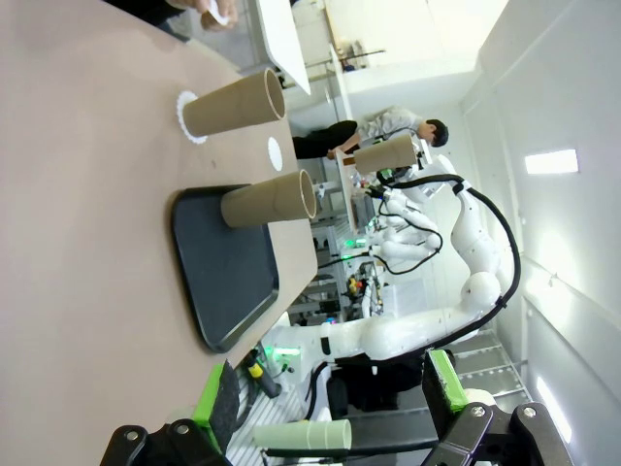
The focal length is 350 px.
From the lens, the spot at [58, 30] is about 28.5 cm away.
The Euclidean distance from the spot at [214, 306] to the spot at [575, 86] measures 295.8 cm.
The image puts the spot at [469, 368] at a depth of 410.7 cm.
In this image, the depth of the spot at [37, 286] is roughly 25.6 cm.
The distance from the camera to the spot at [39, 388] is 23.0 cm.
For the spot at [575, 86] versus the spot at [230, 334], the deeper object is the spot at [575, 86].
